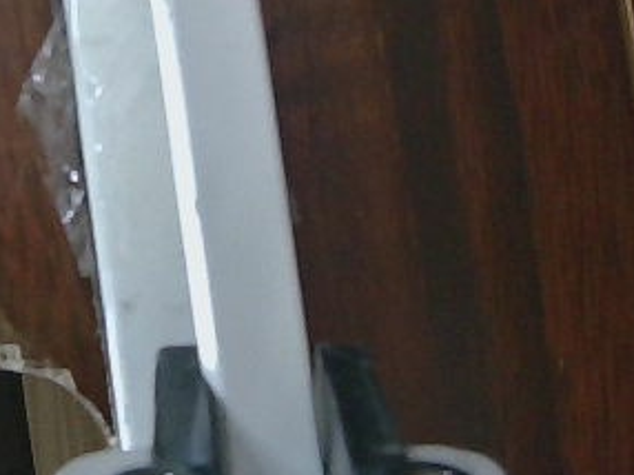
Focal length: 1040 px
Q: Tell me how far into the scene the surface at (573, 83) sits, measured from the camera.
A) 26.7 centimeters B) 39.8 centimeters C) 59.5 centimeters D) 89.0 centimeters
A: A) 26.7 centimeters
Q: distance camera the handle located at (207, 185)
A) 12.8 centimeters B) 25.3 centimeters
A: A) 12.8 centimeters
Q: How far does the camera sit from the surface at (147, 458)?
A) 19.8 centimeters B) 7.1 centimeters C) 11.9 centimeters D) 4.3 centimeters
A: C) 11.9 centimeters
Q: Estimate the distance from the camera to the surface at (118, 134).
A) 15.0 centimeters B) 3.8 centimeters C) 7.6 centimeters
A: A) 15.0 centimeters
